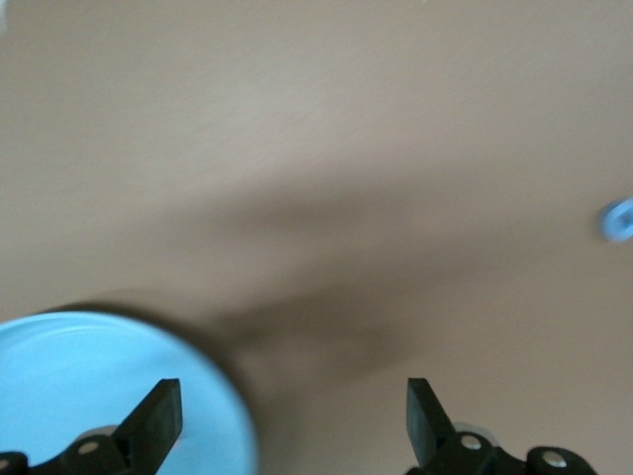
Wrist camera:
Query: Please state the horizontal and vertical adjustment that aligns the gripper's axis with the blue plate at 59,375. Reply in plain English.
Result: The sideways and vertical offset from the gripper's axis to the blue plate at 59,375 is 0.154 m to the left and 0.029 m down.
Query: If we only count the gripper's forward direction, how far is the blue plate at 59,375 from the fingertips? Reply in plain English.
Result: For the fingertips to be even with the blue plate at 59,375, the arm must advance 0.073 m.
